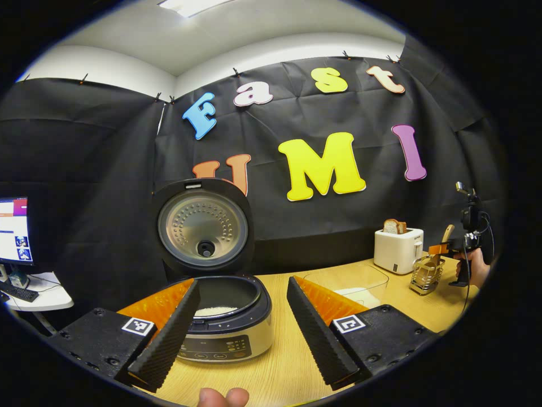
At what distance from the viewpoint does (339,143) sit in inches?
26.91

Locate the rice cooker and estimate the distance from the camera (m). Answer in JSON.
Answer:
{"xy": [230, 328], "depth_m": 0.170}

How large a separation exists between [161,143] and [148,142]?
88 millimetres

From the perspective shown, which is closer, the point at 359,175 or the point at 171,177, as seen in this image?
the point at 359,175

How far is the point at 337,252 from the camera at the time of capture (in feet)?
2.293

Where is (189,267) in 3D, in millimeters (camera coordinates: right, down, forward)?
(-173, 160, 337)

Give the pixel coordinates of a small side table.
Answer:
(56, 298)

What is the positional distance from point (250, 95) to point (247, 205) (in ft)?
2.799

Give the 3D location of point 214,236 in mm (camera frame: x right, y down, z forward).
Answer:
(-117, 78, 357)

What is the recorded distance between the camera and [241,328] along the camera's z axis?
0.569 feet

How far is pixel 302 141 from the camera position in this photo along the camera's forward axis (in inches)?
28.74

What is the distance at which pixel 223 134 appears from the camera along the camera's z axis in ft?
2.850

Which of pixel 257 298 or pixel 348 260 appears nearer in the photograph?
pixel 257 298

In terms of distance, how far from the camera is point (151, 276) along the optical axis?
0.722 metres

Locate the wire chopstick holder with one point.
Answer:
(426, 277)

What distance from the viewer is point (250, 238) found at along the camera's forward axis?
36.5 cm

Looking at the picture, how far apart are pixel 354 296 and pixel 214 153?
0.917m

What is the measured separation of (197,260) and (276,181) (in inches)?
20.35

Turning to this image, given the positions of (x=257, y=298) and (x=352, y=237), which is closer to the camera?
(x=257, y=298)

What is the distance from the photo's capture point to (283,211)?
74.2 cm
